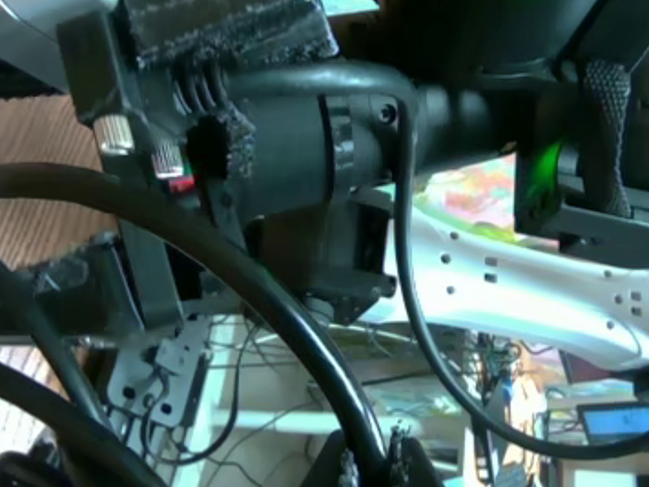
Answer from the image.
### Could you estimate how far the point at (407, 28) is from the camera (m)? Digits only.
0.159

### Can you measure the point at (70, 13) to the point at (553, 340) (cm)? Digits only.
34.2

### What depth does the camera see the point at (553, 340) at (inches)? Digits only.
14.3

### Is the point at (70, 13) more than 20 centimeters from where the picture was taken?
No

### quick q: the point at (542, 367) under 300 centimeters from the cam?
Yes

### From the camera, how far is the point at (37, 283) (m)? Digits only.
0.146

